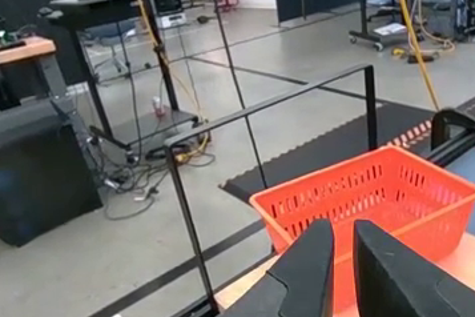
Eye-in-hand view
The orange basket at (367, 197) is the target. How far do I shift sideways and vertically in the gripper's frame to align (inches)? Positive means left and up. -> [-2, -4]
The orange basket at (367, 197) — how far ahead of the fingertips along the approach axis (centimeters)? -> 28
